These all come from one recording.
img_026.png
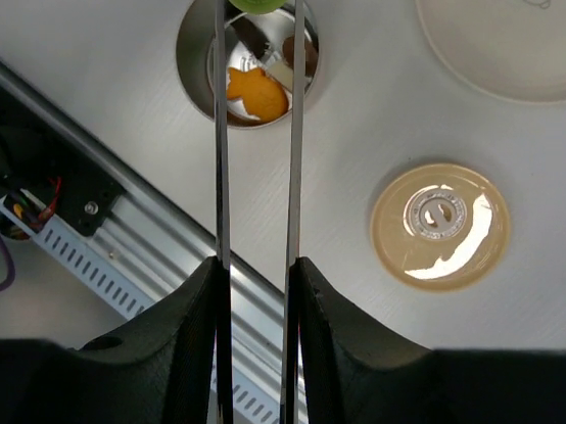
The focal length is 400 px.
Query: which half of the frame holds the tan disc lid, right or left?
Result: Right
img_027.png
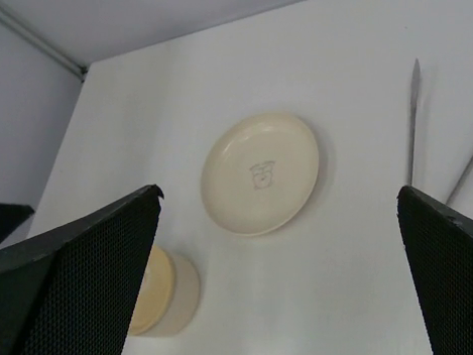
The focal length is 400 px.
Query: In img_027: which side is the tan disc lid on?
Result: Left
